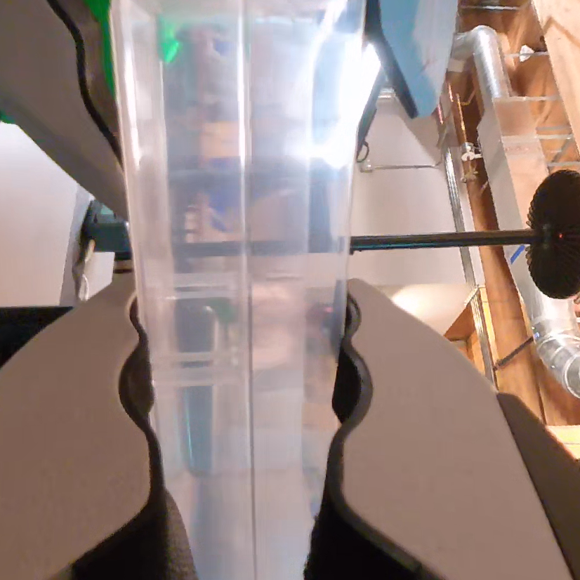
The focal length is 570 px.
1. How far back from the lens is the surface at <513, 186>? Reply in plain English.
Looks like 3969 mm.
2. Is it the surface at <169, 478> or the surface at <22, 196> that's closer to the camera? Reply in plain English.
The surface at <169, 478>.
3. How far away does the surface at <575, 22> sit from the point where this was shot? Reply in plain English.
Roughly 4337 mm.
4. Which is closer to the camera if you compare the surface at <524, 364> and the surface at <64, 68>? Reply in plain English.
It's the surface at <64, 68>.
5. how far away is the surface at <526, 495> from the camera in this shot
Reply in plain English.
Estimated at 77 mm.
